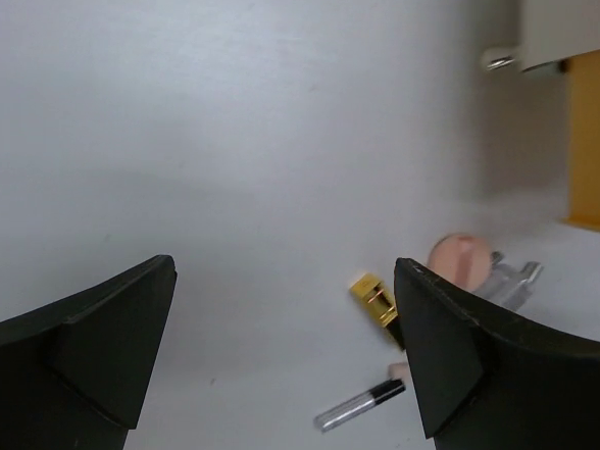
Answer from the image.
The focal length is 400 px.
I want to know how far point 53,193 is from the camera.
I'd estimate 0.269 m.
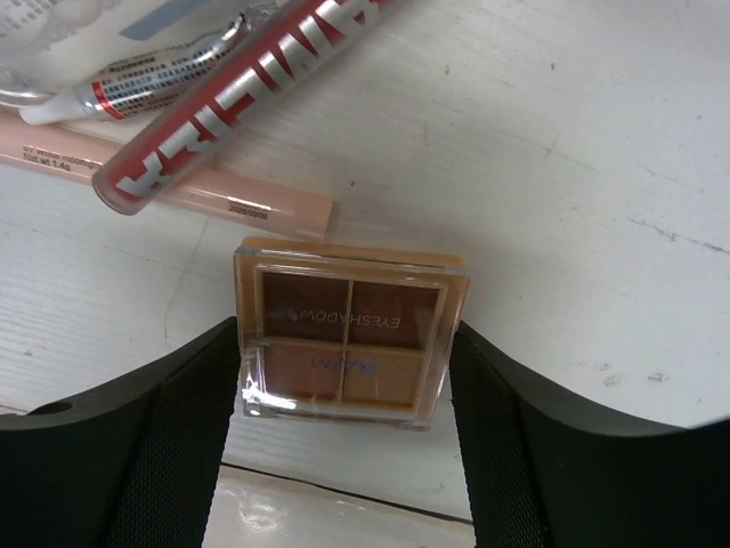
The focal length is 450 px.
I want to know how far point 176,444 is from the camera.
I'd estimate 0.095 m.
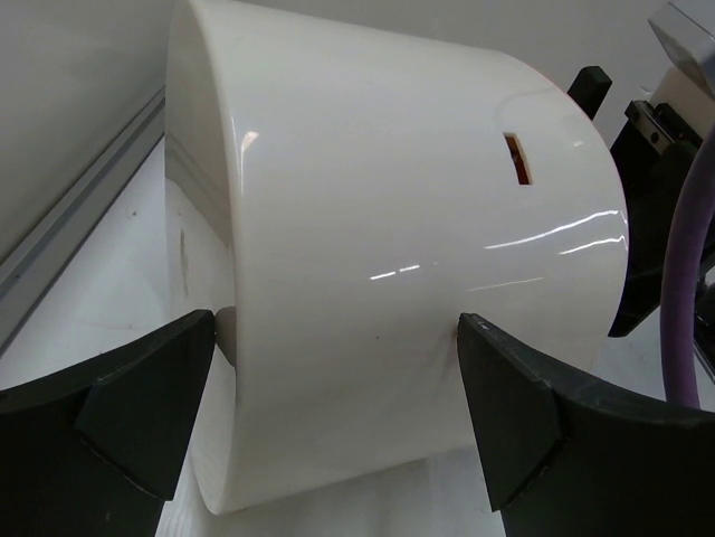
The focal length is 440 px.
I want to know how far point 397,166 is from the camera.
I'd estimate 0.133 m.
